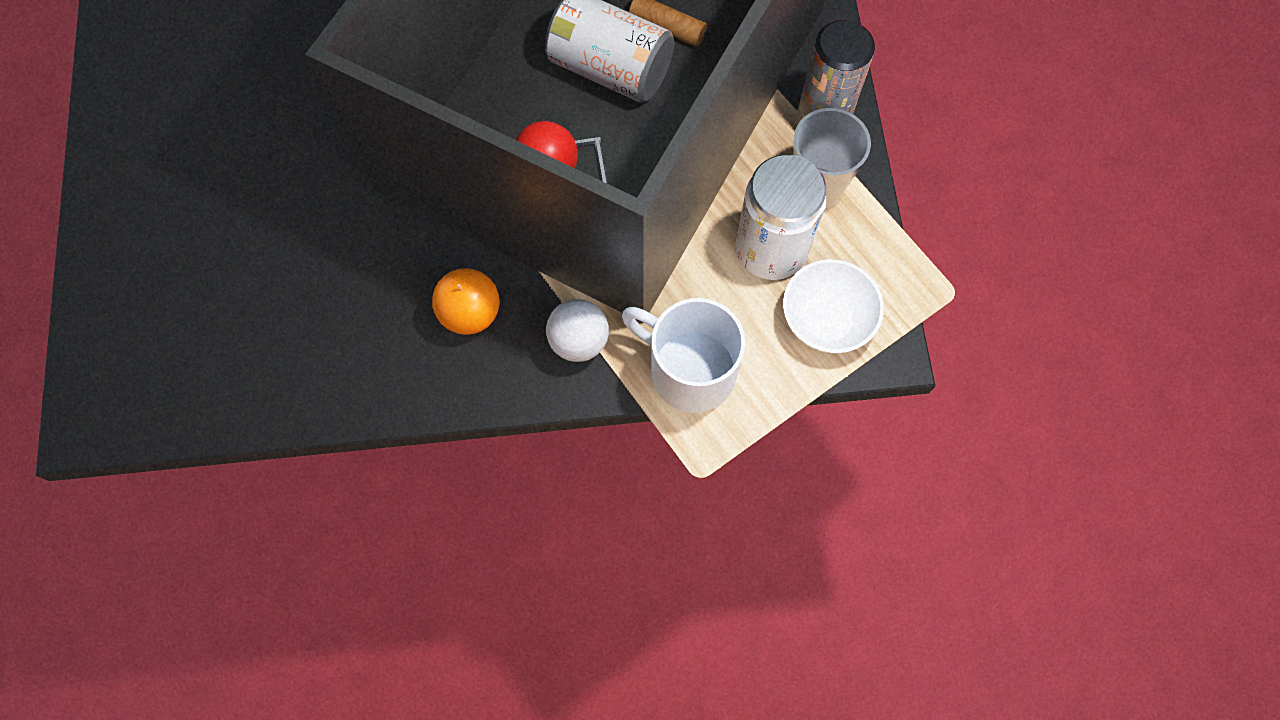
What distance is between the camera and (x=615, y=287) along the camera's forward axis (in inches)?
36.06

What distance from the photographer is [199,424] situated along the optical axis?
3.070ft

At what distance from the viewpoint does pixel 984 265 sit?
1.737 metres

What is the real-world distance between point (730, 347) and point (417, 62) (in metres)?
0.391

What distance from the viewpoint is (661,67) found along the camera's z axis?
1014 mm

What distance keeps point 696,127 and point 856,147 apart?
0.232 metres

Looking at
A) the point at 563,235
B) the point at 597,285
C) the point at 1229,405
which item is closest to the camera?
the point at 563,235

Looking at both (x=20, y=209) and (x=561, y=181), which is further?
(x=20, y=209)

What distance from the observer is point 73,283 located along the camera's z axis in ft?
3.221

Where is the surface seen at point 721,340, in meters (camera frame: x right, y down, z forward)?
(0.075, -0.018, 0.946)

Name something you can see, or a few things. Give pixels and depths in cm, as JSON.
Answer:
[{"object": "cup", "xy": [833, 147], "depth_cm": 97.8}, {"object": "bowl", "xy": [833, 306], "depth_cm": 96.4}]

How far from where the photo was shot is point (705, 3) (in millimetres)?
1077

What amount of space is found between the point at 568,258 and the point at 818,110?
266 millimetres

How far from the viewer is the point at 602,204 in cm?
77.3

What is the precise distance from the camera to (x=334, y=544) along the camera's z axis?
1.587 meters

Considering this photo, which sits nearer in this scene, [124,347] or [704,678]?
[124,347]

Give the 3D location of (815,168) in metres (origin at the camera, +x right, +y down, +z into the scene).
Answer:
(0.150, -0.164, 0.877)

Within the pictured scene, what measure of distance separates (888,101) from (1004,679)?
997 millimetres
